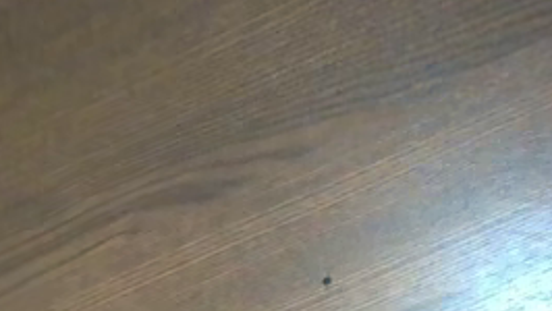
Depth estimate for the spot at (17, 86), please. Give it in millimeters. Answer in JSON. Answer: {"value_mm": 333}
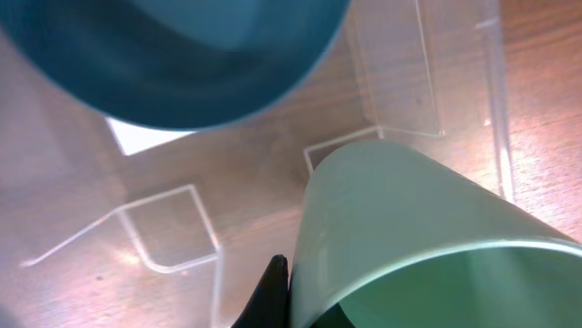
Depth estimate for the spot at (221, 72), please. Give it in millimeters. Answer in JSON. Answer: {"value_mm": 218}
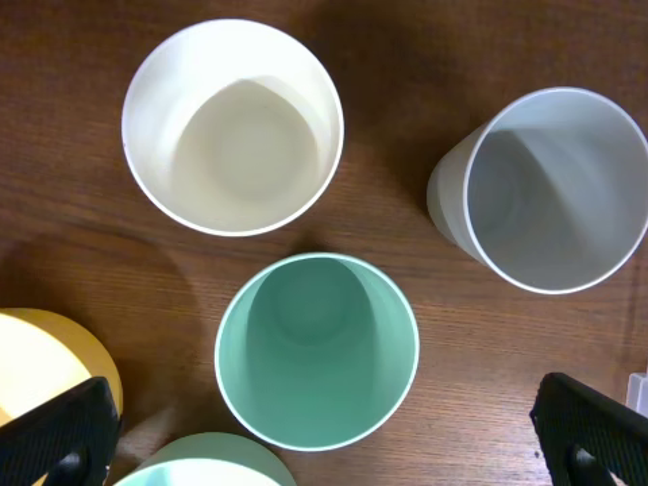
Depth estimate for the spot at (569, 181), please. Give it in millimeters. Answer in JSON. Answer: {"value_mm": 207}
